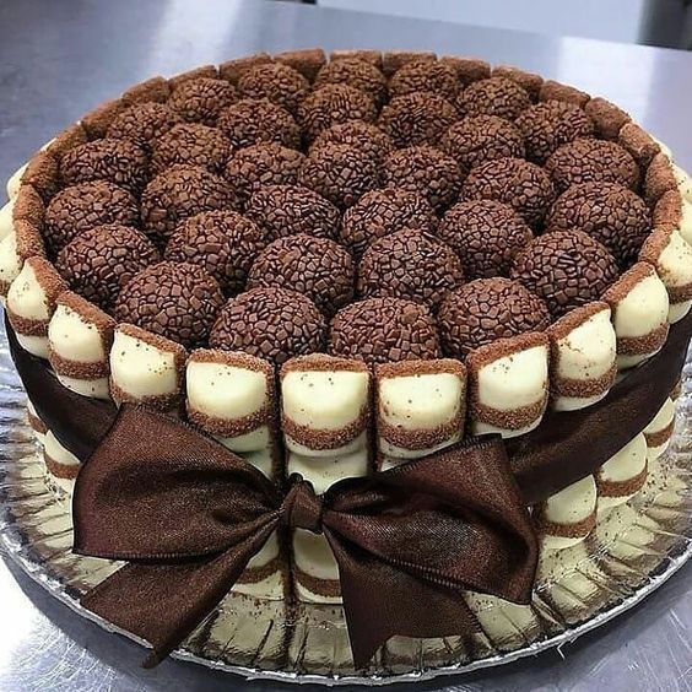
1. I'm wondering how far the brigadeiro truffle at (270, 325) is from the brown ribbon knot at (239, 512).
51 millimetres
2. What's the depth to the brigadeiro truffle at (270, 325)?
480 millimetres
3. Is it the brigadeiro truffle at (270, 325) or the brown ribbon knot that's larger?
The brown ribbon knot
